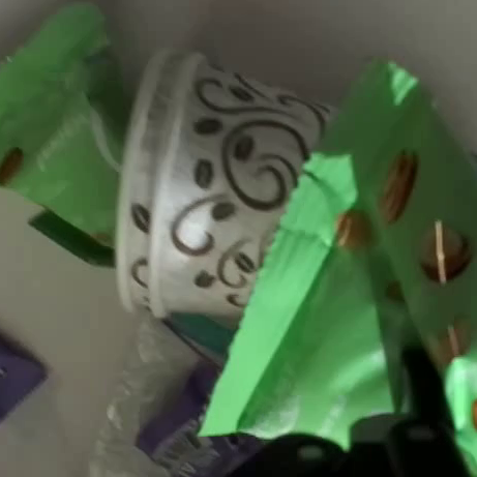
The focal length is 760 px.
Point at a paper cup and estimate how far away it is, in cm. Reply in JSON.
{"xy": [243, 132], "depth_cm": 22.6}
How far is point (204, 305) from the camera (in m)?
0.244
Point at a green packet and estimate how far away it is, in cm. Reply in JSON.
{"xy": [400, 267], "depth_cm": 16.1}
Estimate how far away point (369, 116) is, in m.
0.164
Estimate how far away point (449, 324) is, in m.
0.155
